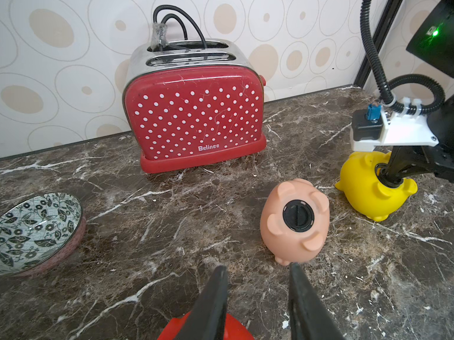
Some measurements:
Is the peach-pink piggy bank seen at (295, 214) on the gripper's right or left side?
Right.

How far must you still advance to be level with the peach-pink piggy bank seen at (295, 214)?
0.158 m.

